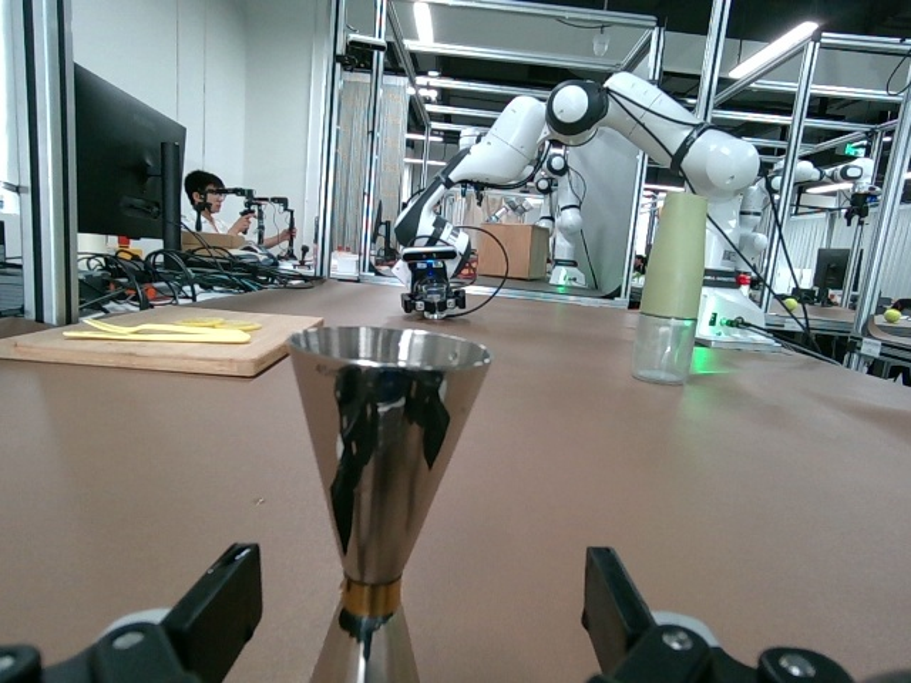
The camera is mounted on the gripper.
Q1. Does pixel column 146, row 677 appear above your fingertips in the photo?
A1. no

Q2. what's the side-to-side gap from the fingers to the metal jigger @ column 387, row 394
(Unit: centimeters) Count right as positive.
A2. -0.4

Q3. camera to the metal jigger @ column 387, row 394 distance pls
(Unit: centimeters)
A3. 11.1

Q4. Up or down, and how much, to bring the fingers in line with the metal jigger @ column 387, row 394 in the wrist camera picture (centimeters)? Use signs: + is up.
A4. 5.7

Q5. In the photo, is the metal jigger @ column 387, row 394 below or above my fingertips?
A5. above

